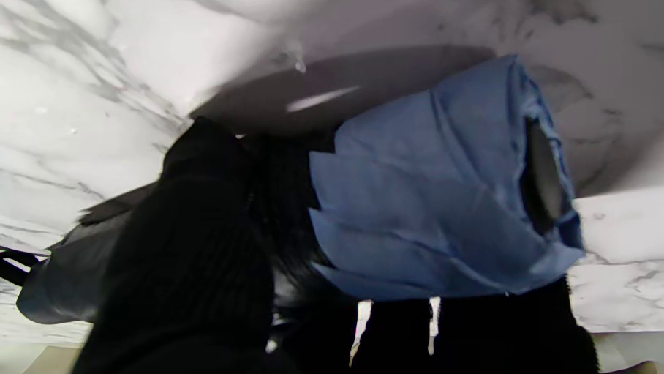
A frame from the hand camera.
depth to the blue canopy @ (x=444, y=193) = 7.4 cm
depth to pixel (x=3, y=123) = 12.5 cm
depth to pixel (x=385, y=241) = 8.2 cm
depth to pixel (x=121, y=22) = 8.8 cm
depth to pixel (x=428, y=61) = 8.9 cm
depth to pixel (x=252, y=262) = 7.1 cm
